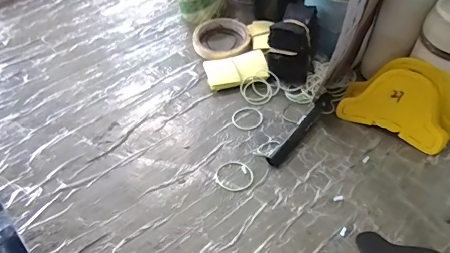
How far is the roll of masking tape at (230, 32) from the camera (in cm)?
63.9
